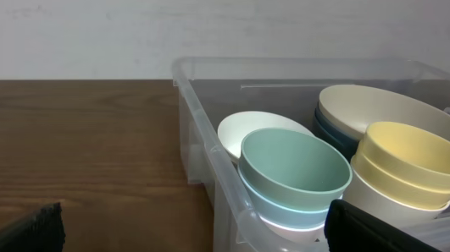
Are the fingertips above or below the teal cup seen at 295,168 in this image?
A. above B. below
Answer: B
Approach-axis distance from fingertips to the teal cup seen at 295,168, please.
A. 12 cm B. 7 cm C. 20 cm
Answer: A
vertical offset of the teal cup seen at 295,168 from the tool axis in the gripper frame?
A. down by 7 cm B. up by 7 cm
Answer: A
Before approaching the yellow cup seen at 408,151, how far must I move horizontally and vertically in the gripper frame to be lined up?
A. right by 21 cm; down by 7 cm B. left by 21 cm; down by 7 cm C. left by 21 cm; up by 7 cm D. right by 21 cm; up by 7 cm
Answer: A
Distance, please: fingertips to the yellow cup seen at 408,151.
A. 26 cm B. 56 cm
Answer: A
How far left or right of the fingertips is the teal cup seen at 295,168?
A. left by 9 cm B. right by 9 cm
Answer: B
